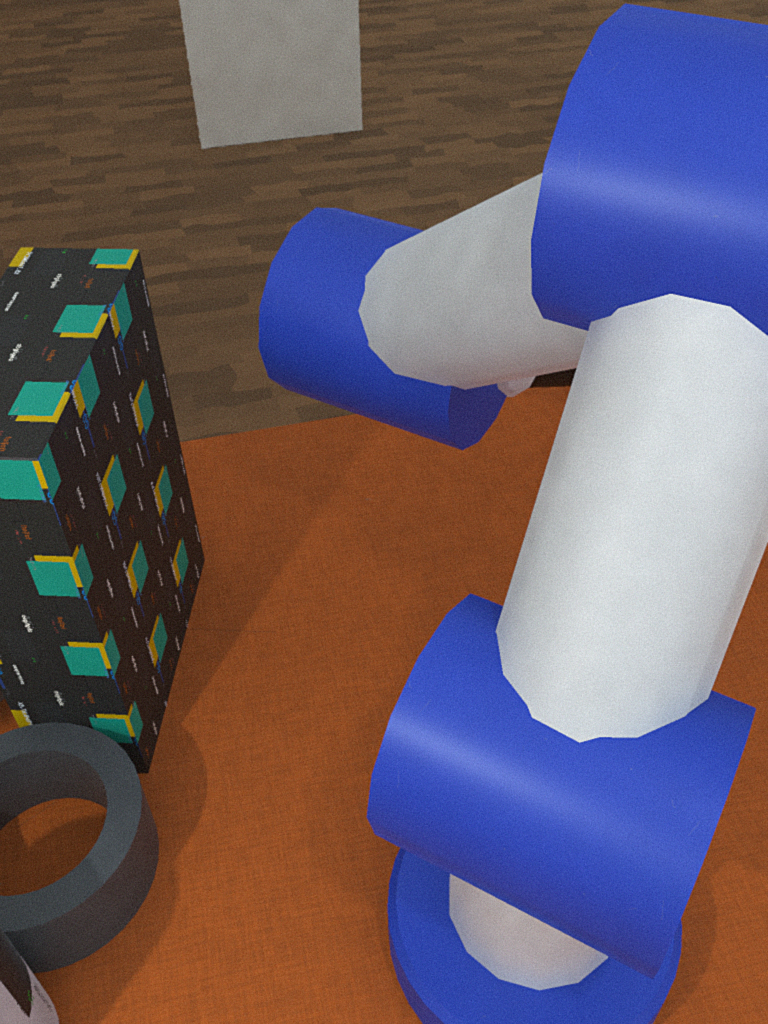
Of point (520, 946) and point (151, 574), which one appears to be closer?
point (520, 946)

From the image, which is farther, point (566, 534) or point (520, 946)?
point (520, 946)

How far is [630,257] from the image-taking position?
0.292 meters

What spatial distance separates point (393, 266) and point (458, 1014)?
33.4 cm

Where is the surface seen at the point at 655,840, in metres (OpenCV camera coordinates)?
(0.087, 0.105, 0.310)

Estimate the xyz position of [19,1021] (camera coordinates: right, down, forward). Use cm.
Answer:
(-14.7, 20.5, 39.2)

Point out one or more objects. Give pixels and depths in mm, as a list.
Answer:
- box (90, 500): 437 mm

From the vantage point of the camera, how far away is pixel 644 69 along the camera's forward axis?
0.930 feet

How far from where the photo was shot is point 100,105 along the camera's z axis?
3.211 meters

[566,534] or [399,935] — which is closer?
[566,534]

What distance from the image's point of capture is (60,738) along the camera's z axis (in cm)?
50.2

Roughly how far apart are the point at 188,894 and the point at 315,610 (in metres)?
0.193

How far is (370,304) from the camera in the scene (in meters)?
0.469

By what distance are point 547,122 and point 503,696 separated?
3.048m

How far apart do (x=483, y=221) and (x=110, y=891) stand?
0.344 m

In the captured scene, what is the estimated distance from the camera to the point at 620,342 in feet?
1.012

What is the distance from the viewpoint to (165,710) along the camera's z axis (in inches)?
22.50

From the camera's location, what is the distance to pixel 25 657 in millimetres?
471
